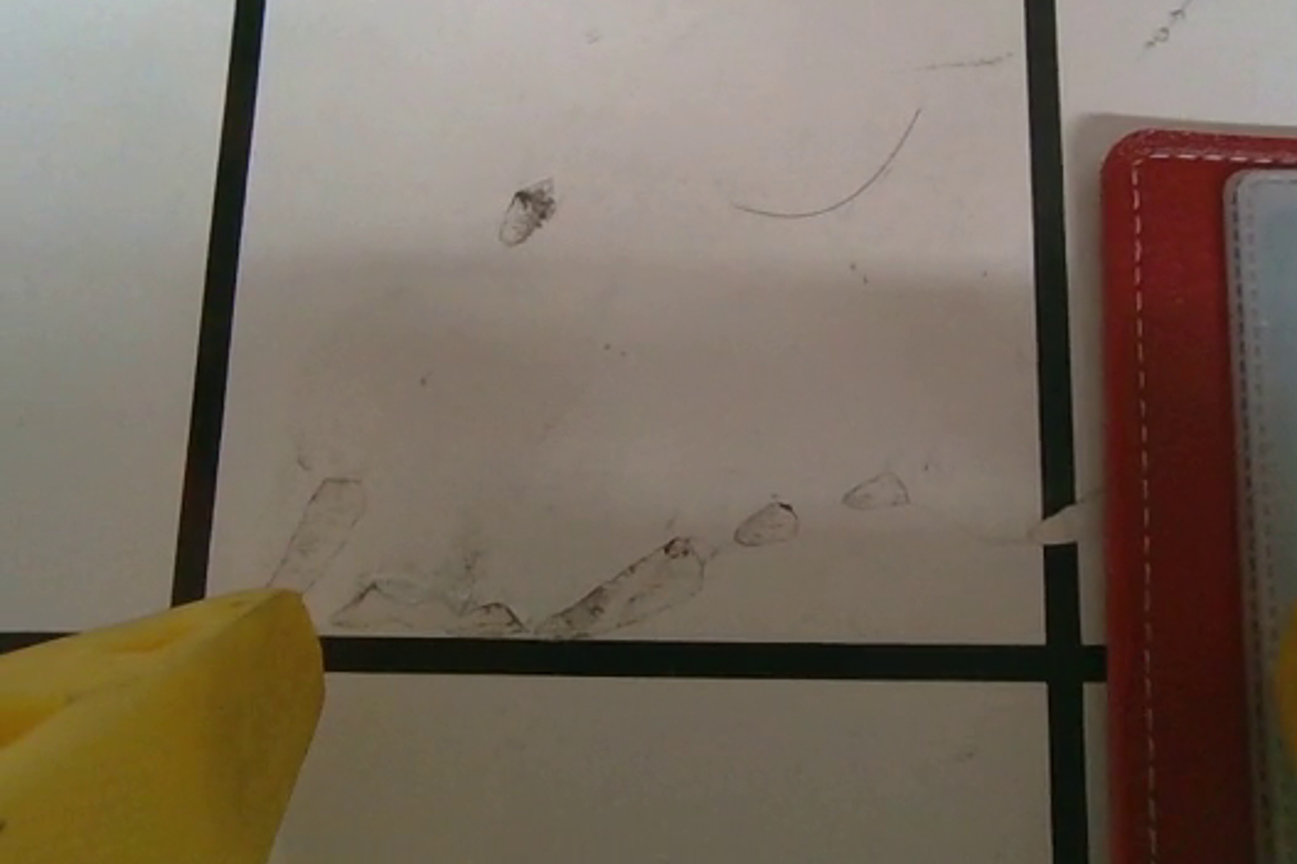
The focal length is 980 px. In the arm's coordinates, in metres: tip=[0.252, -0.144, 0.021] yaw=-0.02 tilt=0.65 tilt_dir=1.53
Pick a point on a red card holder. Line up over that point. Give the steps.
Red card holder: at (1185, 801)
Going straight down, the gripper lands at: (793, 618)
Error right in the image ~ 0.042 m
Error up in the image ~ -0.019 m
Image right, in the arm's axes = (cos(yaw), sin(yaw)) = (cos(-0.02), sin(-0.02)) = (1.000, -0.020)
Image up, in the arm's axes = (-sin(yaw), cos(yaw)) = (0.020, 1.000)
Move = error right * image right + error up * image up = 0.042 * (1.000, -0.020) + (-0.019) * (0.020, 1.000) = (0.042, -0.020) m
Goal = tip + move = (0.252, -0.144) + (0.042, -0.020) = (0.294, -0.164) m
Length of the move = sqrt(0.042**2 + (-0.020)**2) = 0.047 m
Lined up already (within 0.02 m)? 0.047 >= 0.02, so no
